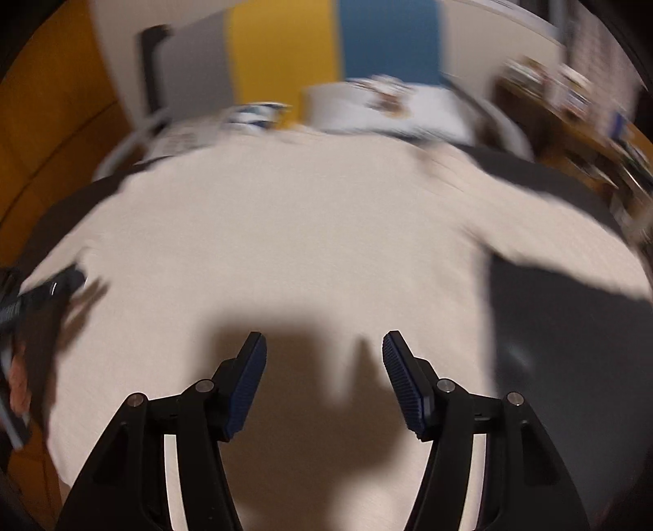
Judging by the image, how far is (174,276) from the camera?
210mm

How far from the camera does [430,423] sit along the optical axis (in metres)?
0.06

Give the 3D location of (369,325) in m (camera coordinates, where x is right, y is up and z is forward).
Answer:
(0.035, -0.036, 0.172)

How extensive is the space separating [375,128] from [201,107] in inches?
27.55

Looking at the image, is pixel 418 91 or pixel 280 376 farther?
pixel 418 91

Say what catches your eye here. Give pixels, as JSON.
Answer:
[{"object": "sleeve", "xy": [571, 241]}]

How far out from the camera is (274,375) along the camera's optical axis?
0.518 feet

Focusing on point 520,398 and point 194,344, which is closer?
point 520,398

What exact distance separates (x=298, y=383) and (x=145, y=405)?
10.6 cm

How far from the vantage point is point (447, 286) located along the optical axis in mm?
182

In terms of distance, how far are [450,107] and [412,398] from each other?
0.81 meters

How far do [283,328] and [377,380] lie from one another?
0.07 meters

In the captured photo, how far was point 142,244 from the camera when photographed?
0.784ft

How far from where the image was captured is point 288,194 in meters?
0.25

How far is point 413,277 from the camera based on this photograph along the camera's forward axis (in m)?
0.19

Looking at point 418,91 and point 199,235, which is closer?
point 199,235

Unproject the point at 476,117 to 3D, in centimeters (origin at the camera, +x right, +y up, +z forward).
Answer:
(44.8, 44.8, 51.9)

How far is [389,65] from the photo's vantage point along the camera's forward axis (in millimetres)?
610
